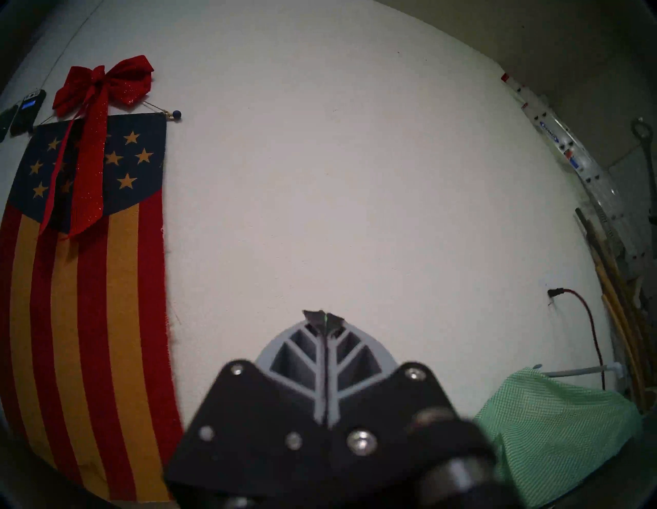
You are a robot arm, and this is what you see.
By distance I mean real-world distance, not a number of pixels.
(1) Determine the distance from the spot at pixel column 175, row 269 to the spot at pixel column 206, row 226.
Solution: 9.7 centimeters.
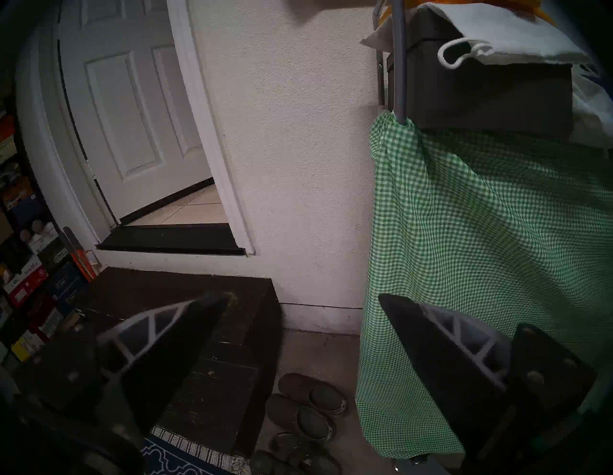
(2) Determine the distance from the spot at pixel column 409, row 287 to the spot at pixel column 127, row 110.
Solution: 138.0 centimeters.
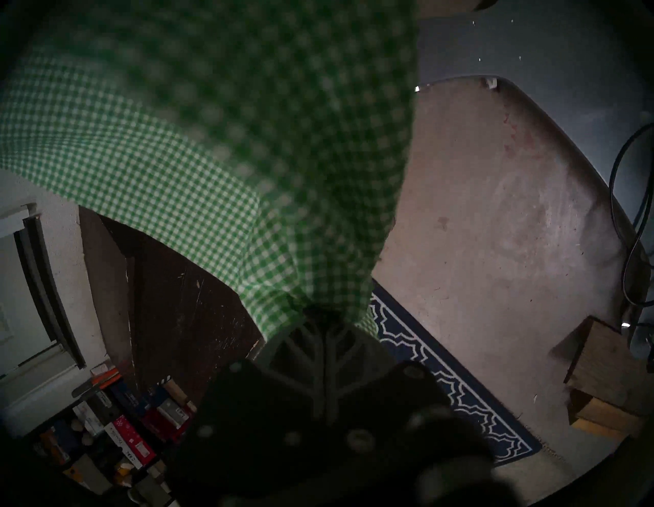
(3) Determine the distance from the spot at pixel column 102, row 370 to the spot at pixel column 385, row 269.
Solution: 140.7 centimeters.
